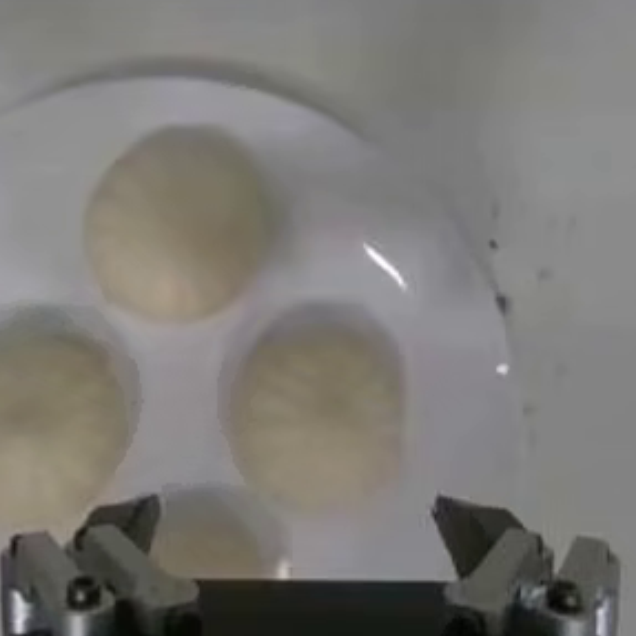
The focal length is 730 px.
**Is the breadth of the baozi smaller than 160 mm?
Options: Yes | No**
Yes

**Distance of the baozi from the lens?
Options: 321 mm | 554 mm**
321 mm

